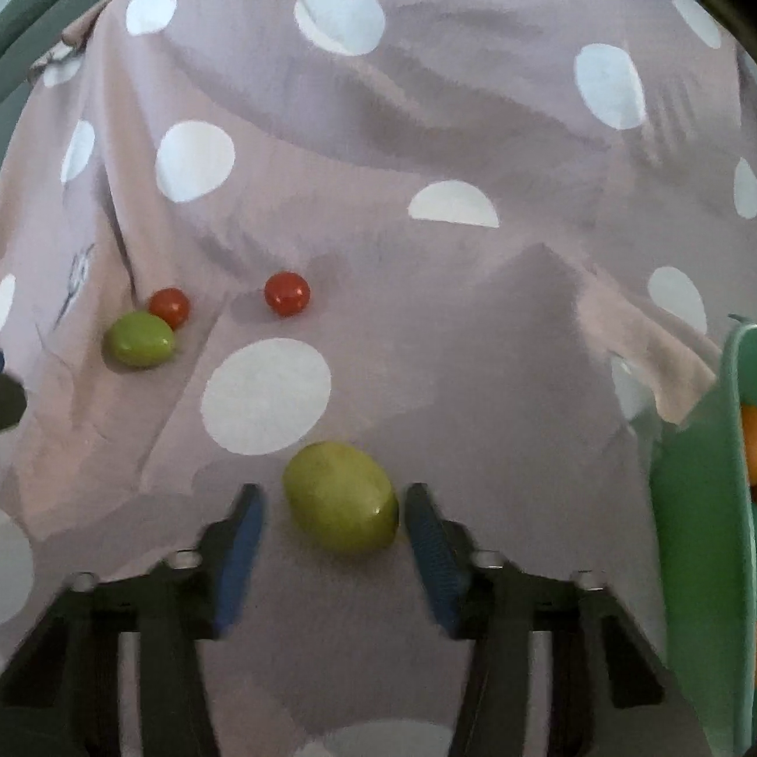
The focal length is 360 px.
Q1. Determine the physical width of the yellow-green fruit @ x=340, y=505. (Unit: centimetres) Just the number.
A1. 3.6

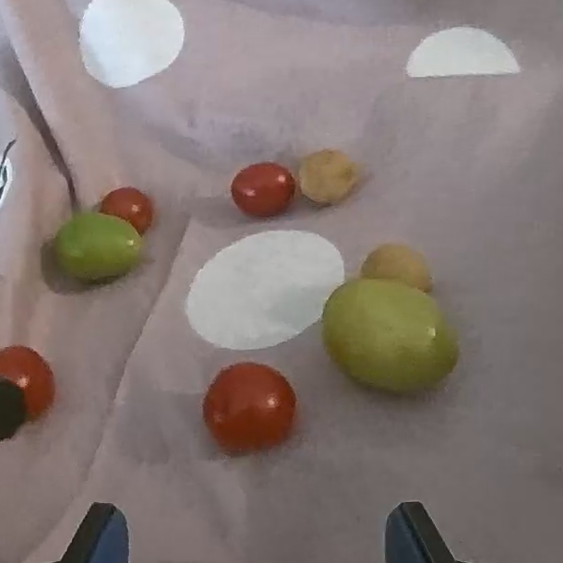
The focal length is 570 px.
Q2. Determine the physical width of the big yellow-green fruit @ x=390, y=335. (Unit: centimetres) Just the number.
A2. 4.4

